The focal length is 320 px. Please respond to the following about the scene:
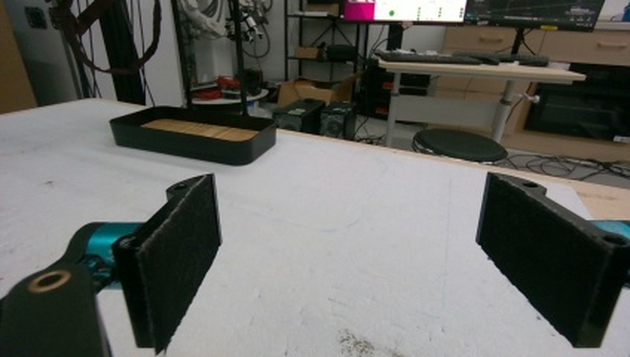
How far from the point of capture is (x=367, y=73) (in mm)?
2734

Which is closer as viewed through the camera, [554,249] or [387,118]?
[554,249]

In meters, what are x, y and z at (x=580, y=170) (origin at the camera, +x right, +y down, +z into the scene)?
(1.617, -0.046, 1.951)

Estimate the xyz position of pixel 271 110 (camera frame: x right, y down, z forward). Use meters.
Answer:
(-0.381, -0.586, 2.831)

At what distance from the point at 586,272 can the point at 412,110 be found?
1842 mm

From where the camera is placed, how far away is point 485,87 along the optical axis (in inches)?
87.12

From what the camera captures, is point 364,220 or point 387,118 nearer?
point 364,220

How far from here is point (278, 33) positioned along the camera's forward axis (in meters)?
3.064

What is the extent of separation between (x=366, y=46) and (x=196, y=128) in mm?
2668

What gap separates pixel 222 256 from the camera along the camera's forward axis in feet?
0.738

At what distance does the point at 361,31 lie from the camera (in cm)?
283.1

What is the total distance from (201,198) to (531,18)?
1832mm

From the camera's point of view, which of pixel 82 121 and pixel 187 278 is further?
pixel 82 121

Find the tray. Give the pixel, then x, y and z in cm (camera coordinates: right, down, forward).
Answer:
(149, 143), at (-20.1, -4.2, 39.2)

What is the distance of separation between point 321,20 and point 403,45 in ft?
2.664

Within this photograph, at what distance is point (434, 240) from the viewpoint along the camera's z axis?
0.819ft

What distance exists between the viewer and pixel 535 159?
6.824 ft

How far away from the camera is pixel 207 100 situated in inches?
100.25
